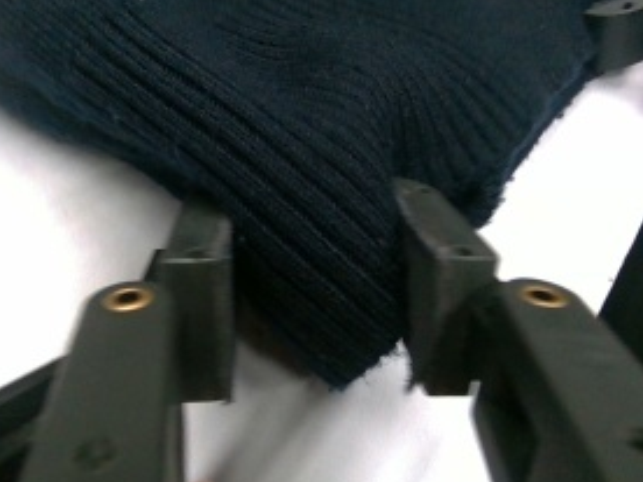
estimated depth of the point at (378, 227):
9.4 cm
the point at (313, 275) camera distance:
9.3 cm
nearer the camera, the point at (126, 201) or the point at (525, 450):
The point at (525, 450)
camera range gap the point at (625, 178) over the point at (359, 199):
7.8 cm
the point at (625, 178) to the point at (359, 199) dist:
12.1 cm
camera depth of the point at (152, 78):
10.0 cm
